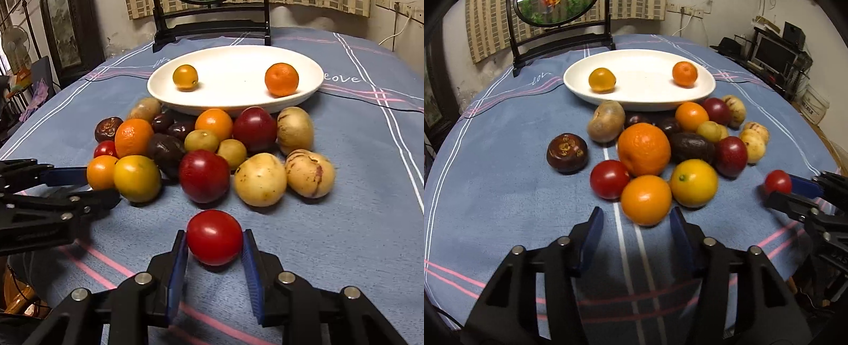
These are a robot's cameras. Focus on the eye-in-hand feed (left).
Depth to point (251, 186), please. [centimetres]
14.5 cm
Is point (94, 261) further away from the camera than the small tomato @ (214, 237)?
yes
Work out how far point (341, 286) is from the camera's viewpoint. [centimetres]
10.4 cm
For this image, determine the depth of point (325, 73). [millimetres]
326 mm
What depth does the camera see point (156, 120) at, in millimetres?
228 mm
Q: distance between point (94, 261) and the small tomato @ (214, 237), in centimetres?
9.9 cm
